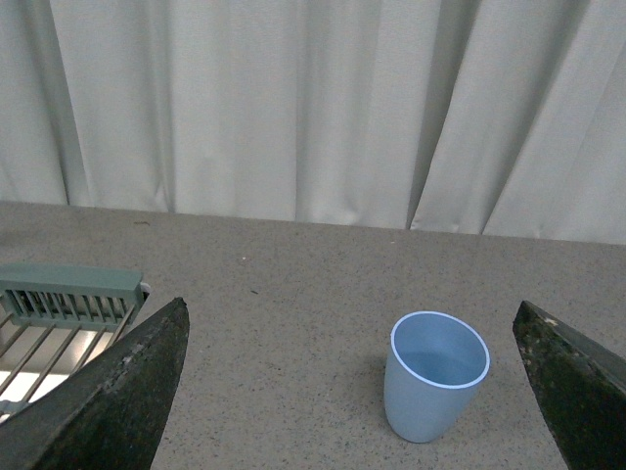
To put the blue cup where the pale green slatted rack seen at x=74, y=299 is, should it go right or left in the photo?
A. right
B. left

B

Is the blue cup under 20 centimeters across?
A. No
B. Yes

B

